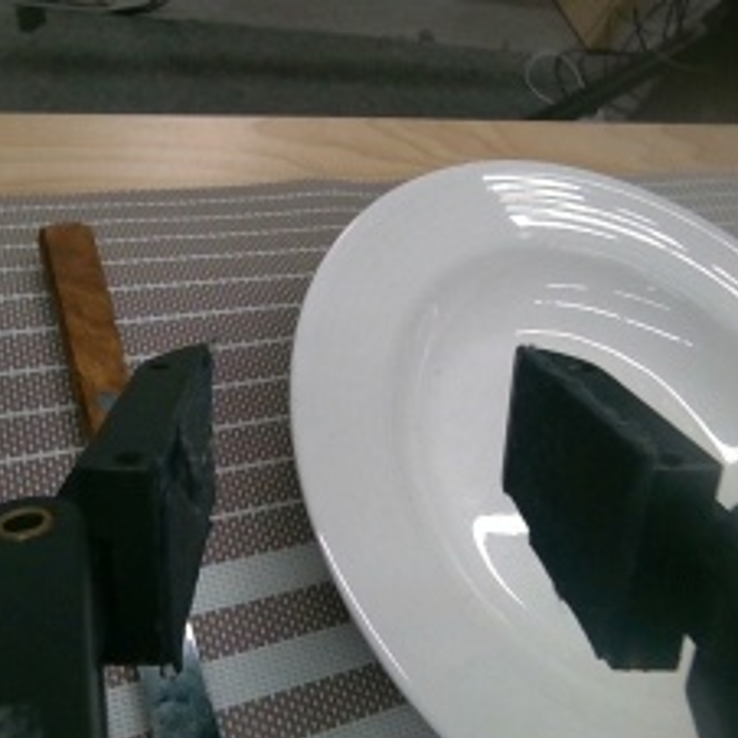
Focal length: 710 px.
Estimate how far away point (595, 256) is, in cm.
24.0
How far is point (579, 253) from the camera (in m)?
0.239
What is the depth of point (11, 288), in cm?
21.0
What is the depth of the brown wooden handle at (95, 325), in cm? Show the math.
True size ≈ 1.4 cm
Edges: (64, 334), (115, 321)
Size in pixels = √((115 − 64)² + (334 − 321)²) = 53 px
Distance from the camera = focal length × true size / size in pixels = 710 × 1.4 / 53 = 18.8 cm
